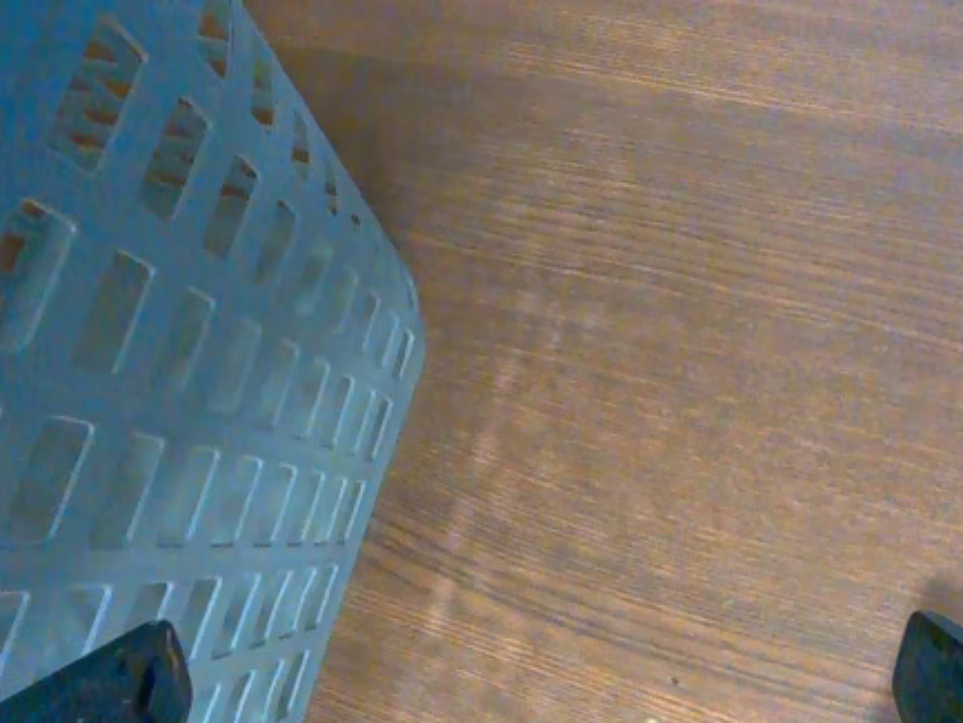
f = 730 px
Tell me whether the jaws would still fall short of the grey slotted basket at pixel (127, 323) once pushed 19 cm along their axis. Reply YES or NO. NO.
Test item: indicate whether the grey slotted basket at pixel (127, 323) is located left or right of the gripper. left
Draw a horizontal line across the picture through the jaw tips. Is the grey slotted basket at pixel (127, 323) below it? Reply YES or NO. NO.
